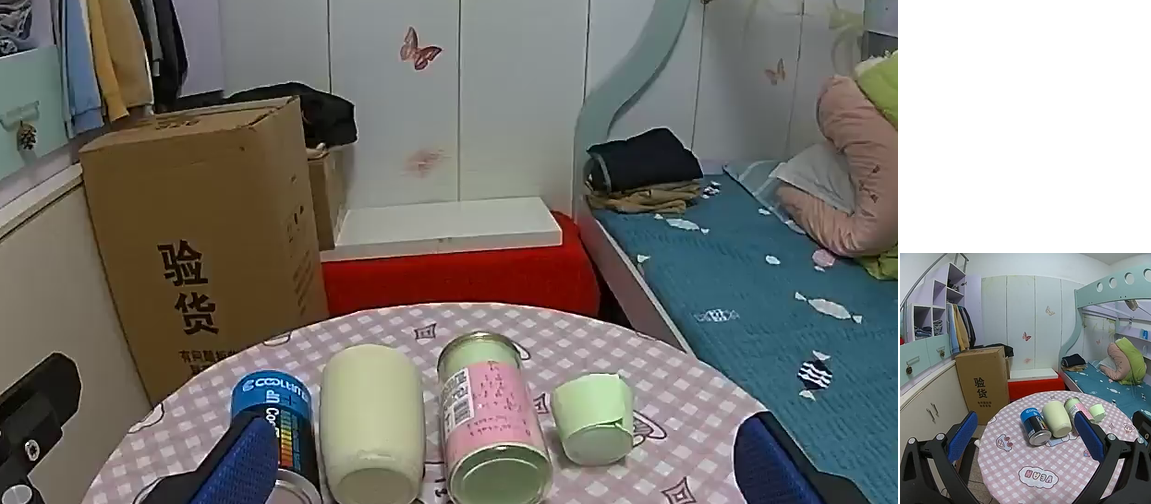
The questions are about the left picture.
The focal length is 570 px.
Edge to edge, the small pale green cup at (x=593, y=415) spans 5.6 cm.
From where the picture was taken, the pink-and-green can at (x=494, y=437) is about 33.7 cm away.
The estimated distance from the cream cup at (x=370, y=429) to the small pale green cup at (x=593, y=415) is 14.9 cm.
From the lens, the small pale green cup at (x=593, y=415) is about 37.6 cm away.
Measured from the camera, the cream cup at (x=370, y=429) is 34.1 cm away.
